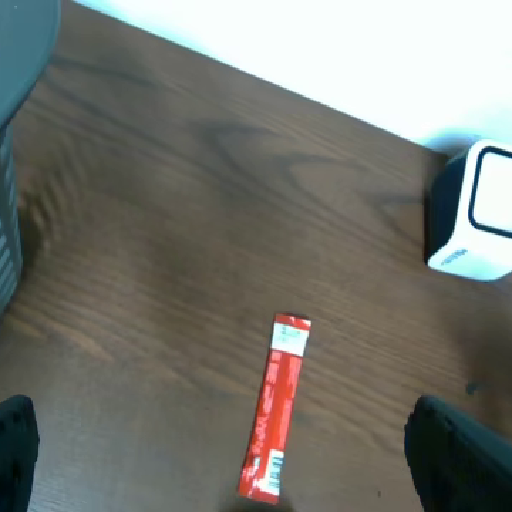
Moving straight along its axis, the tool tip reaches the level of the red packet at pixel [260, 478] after 7 inches.
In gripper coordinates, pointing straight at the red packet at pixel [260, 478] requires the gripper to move down.
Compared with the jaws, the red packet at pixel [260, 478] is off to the right.
